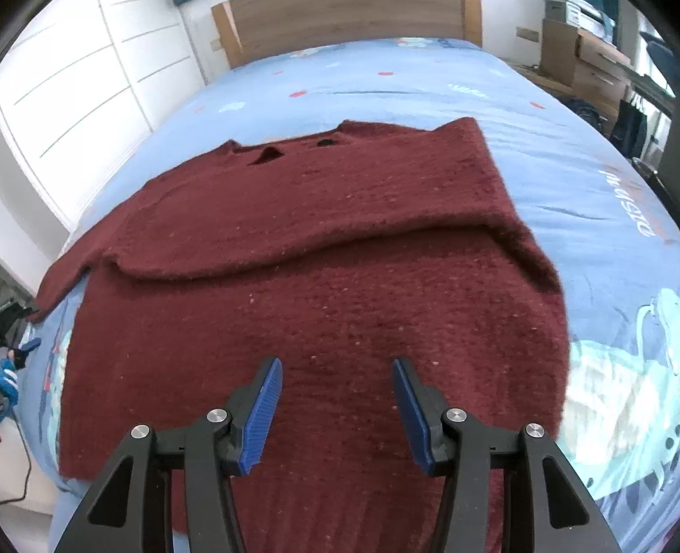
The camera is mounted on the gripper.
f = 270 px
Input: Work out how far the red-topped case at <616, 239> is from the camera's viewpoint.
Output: not in the image
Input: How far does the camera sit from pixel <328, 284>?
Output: 0.194 meters
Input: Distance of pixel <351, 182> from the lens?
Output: 0.247 meters
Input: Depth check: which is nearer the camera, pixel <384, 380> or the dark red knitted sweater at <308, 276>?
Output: pixel <384, 380>
